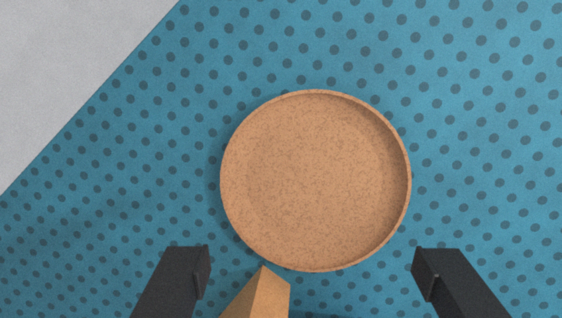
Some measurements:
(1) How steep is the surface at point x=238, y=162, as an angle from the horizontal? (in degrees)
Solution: 21
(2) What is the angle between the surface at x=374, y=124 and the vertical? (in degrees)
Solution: 61
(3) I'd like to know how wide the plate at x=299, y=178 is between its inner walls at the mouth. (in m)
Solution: 0.156
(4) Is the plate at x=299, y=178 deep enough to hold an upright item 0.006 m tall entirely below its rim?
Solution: Yes
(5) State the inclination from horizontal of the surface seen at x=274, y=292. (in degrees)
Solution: 90
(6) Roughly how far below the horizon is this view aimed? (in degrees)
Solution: 77
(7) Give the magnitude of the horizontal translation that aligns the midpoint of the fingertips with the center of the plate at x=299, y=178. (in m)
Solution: 0.015
